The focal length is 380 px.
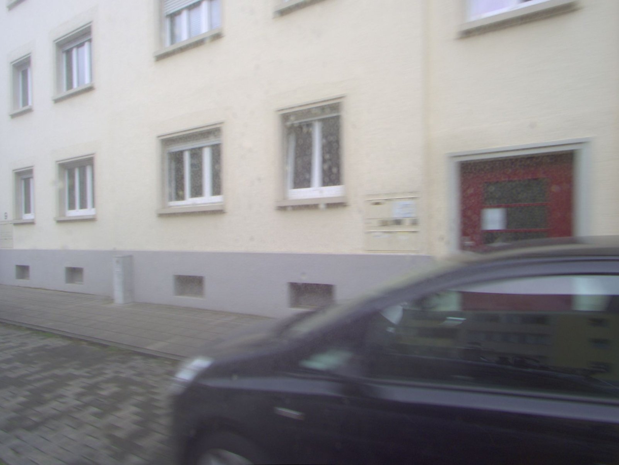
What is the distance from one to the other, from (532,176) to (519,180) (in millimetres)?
142

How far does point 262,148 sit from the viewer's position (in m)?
6.49

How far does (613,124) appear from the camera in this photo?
4424 millimetres

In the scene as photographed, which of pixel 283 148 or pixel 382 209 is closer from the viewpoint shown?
pixel 382 209

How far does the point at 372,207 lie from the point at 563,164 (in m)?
2.33

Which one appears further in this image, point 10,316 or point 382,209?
point 10,316

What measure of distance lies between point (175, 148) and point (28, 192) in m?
6.85

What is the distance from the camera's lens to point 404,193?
5339 mm

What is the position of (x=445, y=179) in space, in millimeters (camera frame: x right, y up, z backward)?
(1822, 689, -5229)

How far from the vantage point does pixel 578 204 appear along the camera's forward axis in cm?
468

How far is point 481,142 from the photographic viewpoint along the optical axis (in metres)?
5.02

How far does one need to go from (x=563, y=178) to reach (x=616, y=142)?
1.95 ft

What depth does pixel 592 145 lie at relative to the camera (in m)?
4.50

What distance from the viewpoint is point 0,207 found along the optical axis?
11.7 metres

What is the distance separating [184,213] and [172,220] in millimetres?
376

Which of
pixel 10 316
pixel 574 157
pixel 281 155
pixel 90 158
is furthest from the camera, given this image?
pixel 90 158

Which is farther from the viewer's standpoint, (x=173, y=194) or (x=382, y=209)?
(x=173, y=194)

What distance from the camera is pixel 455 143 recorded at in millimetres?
5178

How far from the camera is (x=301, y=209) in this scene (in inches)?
241

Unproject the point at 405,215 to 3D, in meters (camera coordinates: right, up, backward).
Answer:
(1.32, 0.22, -5.34)

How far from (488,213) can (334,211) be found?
2105mm

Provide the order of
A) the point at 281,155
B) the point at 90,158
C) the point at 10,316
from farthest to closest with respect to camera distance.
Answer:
the point at 90,158
the point at 10,316
the point at 281,155

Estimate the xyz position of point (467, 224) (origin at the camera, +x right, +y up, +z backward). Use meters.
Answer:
(2.14, 0.10, -5.27)
